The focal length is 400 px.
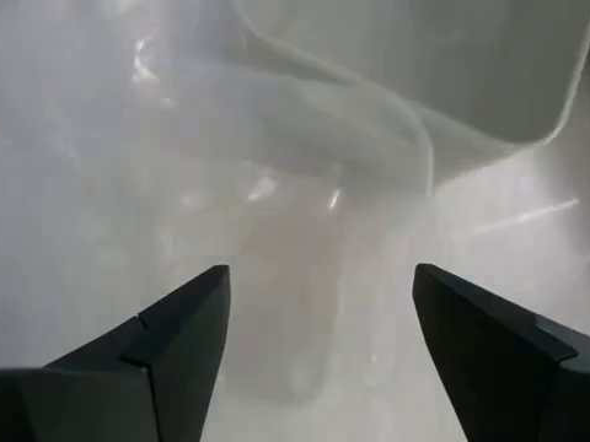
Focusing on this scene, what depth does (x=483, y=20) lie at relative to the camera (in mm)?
249

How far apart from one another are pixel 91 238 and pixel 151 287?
3.9cm

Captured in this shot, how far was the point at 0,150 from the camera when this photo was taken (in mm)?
203

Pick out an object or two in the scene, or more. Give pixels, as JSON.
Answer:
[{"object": "clear baskets", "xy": [272, 270]}]

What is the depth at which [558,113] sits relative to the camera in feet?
0.47

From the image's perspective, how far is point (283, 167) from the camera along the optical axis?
0.706 feet

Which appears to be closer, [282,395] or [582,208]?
[282,395]

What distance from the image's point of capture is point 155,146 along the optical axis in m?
0.21

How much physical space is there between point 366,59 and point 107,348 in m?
0.22

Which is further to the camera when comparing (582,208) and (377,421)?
(582,208)

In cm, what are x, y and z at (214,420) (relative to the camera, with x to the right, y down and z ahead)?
(-3.8, 9.4, 18.6)

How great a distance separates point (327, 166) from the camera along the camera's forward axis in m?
0.22

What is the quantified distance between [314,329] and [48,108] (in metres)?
0.18

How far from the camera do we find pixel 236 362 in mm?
192

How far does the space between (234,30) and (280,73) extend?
3.8 centimetres

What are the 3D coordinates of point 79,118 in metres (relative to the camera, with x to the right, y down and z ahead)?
(-0.114, -0.054, 0.210)

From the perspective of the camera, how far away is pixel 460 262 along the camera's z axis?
0.21 m
